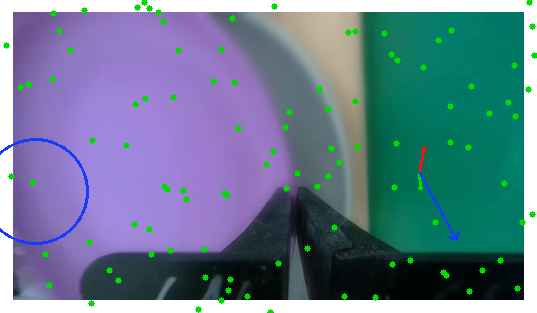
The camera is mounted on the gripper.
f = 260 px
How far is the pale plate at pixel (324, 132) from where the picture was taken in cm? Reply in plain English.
The depth is 13.4 centimetres.
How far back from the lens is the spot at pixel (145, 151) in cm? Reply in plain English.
14.5 centimetres or so.
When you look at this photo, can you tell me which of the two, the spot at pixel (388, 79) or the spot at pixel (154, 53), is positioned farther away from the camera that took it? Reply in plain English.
It's the spot at pixel (388, 79).
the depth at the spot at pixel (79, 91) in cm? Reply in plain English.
Maybe 14.5 centimetres.
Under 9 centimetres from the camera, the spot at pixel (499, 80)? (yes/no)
No
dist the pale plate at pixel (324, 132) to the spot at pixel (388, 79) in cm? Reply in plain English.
Best guess: 6.4 centimetres.
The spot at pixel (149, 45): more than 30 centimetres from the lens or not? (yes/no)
No
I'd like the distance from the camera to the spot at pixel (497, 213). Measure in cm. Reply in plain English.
Somewhere near 14.5 centimetres.
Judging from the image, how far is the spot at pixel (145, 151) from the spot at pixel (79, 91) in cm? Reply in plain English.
Looks like 5.1 centimetres.
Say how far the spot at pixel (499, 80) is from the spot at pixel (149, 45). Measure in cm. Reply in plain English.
18.5 centimetres or so.
